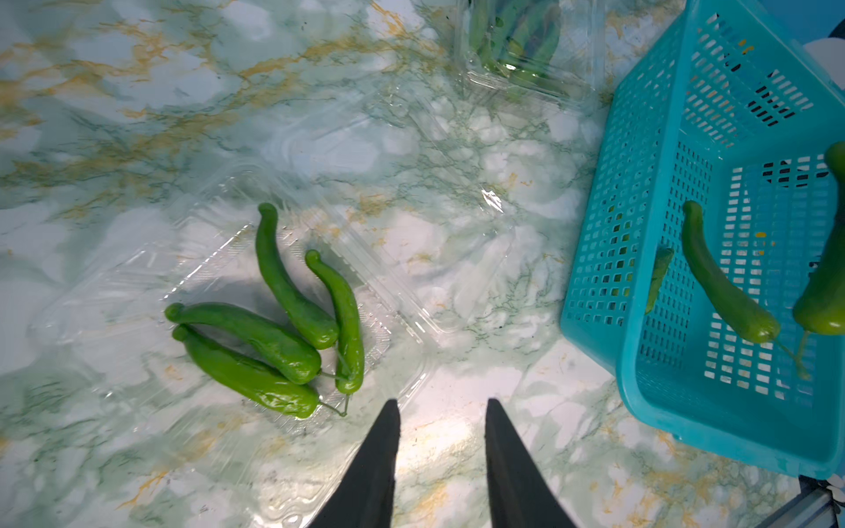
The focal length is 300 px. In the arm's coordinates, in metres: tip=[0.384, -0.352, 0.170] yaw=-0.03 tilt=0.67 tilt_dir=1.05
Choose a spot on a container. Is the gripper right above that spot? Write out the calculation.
Container: pixel (379, 320)
Where the gripper would land: (369, 337)
Error right in the picture ~ 0.008 m
Error up in the picture ~ 0.013 m
Picture right, in the arm's axes = (cos(yaw), sin(yaw)) = (cos(-0.03), sin(-0.03)) = (1.000, -0.030)
Picture up, in the arm's axes = (-sin(yaw), cos(yaw)) = (0.030, 1.000)
Move = error right * picture right + error up * picture up = 0.008 * (1.000, -0.030) + 0.013 * (0.030, 1.000) = (0.008, 0.013) m
New position = tip + move = (0.384, -0.352) + (0.008, 0.013) = (0.392, -0.339) m
Distance to move = sqrt(0.008**2 + 0.013**2) = 0.015 m
Lined up (within 0.02 m)? 0.015 < 0.02, so yes
